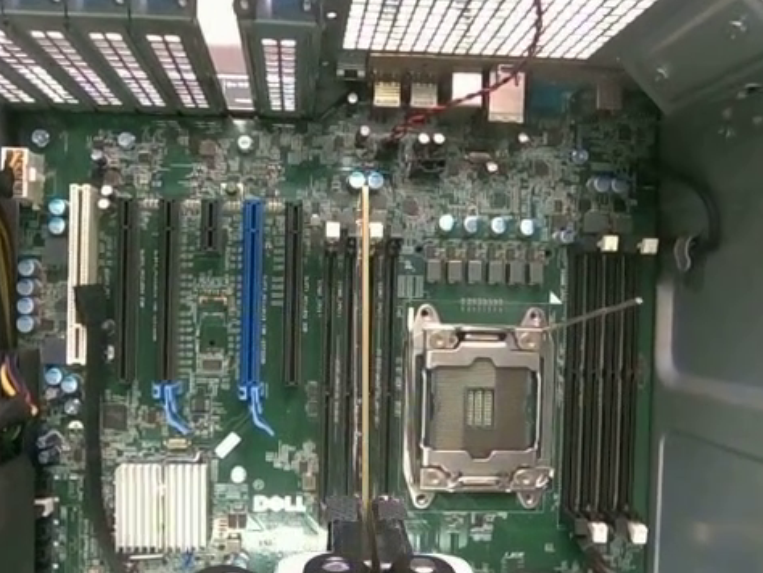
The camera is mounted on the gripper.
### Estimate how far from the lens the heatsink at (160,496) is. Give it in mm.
Estimated at 308 mm.

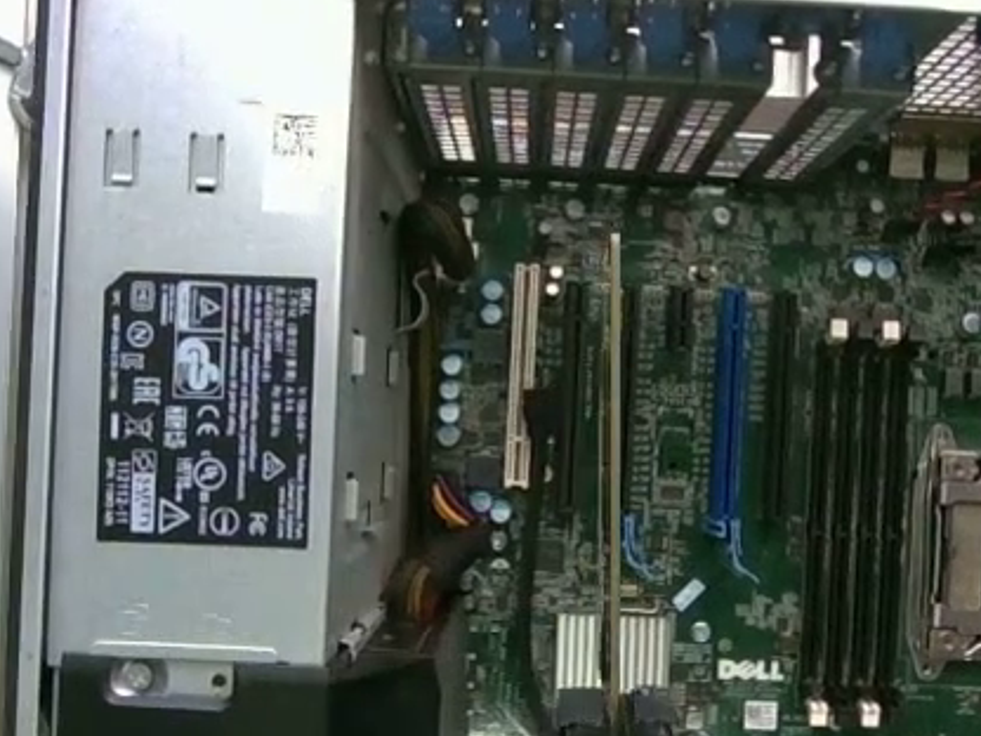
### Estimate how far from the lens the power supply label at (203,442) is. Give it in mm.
Estimated at 220 mm.

